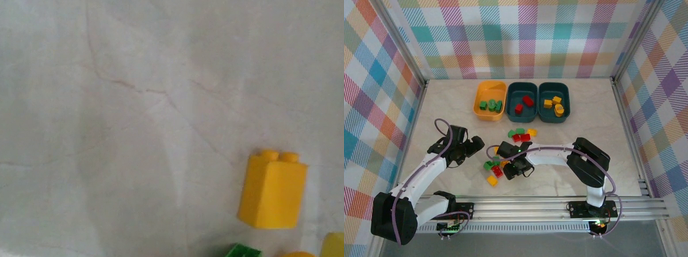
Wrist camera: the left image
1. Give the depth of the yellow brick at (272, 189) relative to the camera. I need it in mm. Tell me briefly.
From where the picture was taken, the yellow brick at (272, 189) is about 189 mm away.
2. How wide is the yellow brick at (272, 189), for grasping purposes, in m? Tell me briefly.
The real-world width of the yellow brick at (272, 189) is close to 0.035 m.
